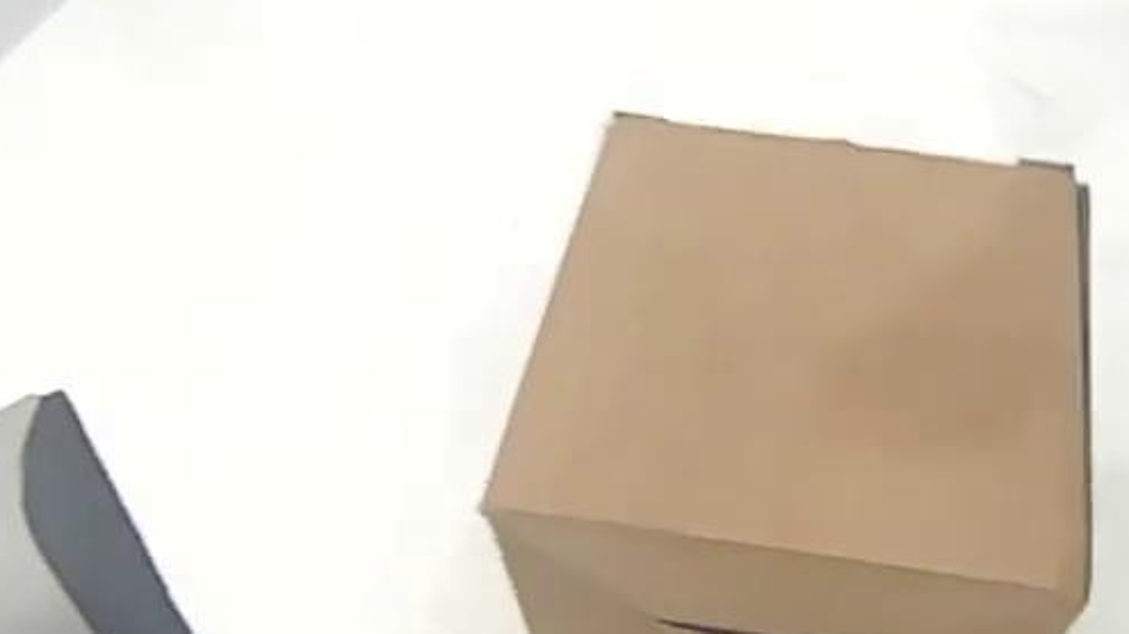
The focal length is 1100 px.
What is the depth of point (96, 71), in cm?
31.8
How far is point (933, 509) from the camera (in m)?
0.145
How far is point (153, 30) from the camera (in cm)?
32.9
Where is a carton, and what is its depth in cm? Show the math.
Pixel: (813, 448)
Endpoints: (509, 414), (1091, 484)
Span in pixels = sqrt((1091 - 509)^2 + (484 - 414)^2) = 586 px
Real span: about 8.1 cm
Distance = focal length * real span / span in pixels = 1100 * 8.1 / 586 = 15.2 cm
